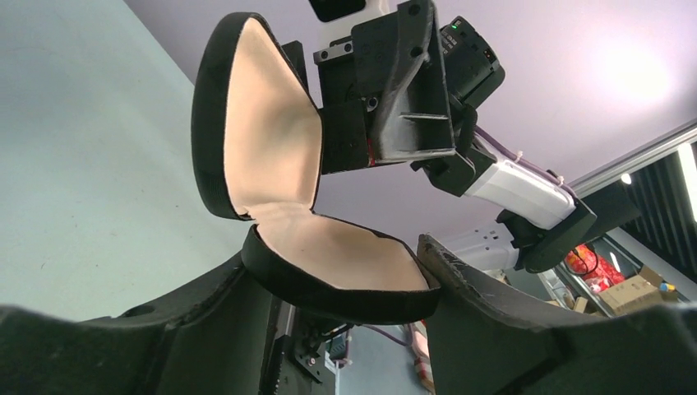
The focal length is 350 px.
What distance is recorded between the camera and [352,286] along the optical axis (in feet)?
0.261

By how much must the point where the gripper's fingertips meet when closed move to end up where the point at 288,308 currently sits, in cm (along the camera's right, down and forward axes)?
(-9.1, 14.7, 38.3)

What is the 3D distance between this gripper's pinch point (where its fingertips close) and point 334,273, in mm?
66

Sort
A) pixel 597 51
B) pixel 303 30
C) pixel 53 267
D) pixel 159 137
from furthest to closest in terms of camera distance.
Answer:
pixel 597 51
pixel 303 30
pixel 159 137
pixel 53 267

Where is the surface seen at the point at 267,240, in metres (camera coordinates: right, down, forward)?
(-0.021, 0.011, 0.089)

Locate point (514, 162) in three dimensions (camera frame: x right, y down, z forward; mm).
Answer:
(191, -42, 410)

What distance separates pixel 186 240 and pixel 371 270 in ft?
1.281

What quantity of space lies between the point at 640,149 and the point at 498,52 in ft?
1.386

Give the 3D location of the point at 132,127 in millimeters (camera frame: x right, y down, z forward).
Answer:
(-275, -90, 443)

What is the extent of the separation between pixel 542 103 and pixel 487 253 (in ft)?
1.426

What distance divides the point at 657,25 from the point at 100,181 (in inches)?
38.31

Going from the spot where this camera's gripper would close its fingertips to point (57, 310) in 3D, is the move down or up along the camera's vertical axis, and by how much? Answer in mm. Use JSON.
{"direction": "down", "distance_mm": 66}

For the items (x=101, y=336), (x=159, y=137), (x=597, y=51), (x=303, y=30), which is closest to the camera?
(x=101, y=336)

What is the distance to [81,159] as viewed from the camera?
0.352 meters

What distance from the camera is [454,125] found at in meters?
0.334

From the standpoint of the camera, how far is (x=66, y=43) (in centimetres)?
41.8

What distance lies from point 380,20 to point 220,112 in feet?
0.608

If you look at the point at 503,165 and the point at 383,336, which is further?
the point at 383,336

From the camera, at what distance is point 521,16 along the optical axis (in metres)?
0.671

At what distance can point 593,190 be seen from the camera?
2.820 ft

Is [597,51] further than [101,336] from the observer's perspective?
Yes

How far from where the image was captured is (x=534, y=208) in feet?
1.457

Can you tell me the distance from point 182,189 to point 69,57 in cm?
19.6

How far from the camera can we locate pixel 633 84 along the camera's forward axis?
738mm

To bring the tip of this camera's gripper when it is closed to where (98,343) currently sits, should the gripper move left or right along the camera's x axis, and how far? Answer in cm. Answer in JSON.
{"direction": "left", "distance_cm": 3.1}

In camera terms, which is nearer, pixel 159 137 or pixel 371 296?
pixel 371 296

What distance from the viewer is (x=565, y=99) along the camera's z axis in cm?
74.8
